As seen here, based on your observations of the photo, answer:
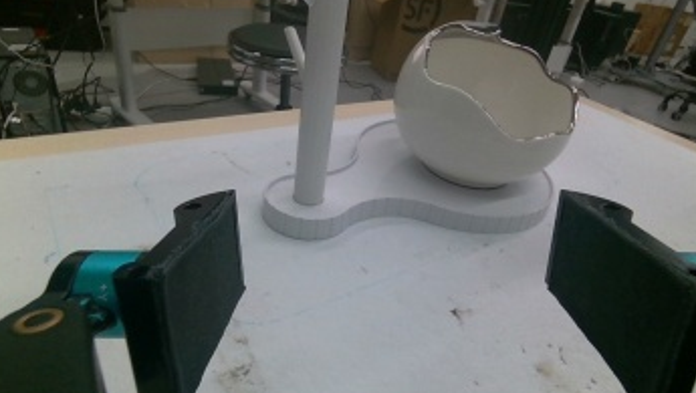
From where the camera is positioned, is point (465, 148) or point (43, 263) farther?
point (465, 148)

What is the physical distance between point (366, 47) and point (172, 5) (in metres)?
1.27

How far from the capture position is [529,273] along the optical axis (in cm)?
27.8

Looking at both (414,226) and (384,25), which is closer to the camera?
(414,226)

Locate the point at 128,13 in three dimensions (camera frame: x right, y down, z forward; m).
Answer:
(-0.813, -0.679, 1.656)

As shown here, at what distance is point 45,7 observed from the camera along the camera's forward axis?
2008 millimetres

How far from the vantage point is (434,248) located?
0.937 ft

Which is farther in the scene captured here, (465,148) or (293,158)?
(293,158)

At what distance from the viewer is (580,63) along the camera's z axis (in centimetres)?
338.2

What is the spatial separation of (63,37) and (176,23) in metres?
0.70

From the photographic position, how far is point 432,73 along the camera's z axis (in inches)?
13.80

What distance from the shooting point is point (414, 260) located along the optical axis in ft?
0.89

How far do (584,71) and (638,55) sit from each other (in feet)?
1.97

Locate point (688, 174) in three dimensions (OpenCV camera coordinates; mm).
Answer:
(371, -24, 466)

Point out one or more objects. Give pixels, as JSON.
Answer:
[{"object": "bowl", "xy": [485, 107]}]

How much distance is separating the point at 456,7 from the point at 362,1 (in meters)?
0.57

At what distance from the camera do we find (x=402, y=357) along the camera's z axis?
0.681ft

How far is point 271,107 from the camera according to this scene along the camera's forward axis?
199.6 cm
